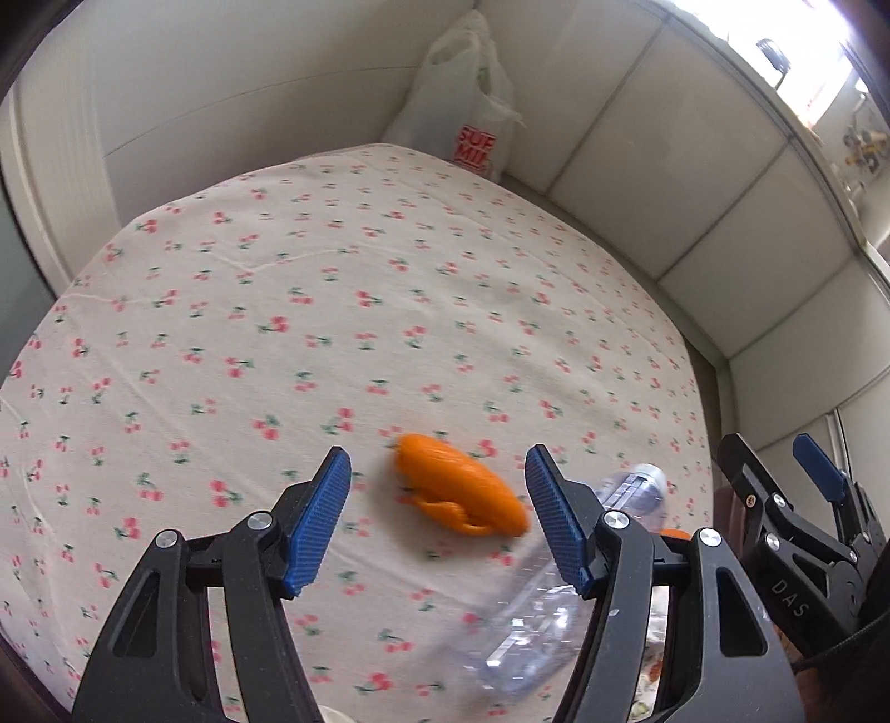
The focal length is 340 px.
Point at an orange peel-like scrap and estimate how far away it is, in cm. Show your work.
Location: (462, 490)
Edge pixels: (438, 525), (477, 461)
Span in the image = √((477 − 438)² + (525 − 461)²) = 75 px
Physical span ≈ 3.8 cm
Distance = focal length × physical span / span in the image = 340 × 3.8 / 75 = 17.2 cm
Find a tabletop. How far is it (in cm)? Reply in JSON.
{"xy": [278, 312], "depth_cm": 20.2}
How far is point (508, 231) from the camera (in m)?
0.333
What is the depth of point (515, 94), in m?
0.620
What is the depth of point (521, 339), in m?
0.263
